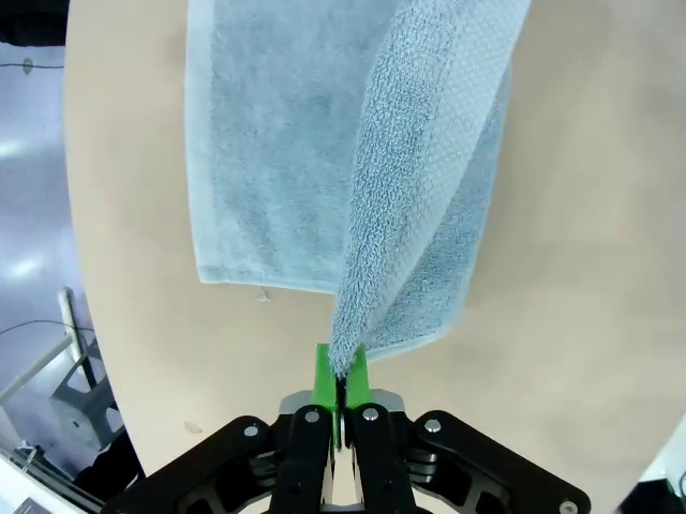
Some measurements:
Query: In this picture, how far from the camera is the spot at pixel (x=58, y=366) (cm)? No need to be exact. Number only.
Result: 179
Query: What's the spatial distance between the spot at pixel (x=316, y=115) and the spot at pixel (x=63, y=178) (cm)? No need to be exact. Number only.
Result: 160
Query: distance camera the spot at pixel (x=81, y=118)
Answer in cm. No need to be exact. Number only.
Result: 24
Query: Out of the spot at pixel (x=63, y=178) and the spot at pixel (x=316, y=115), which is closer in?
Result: spot at pixel (x=316, y=115)
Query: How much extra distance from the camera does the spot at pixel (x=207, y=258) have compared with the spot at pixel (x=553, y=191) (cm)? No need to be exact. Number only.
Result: 6
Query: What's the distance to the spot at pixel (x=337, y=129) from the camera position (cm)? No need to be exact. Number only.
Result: 22
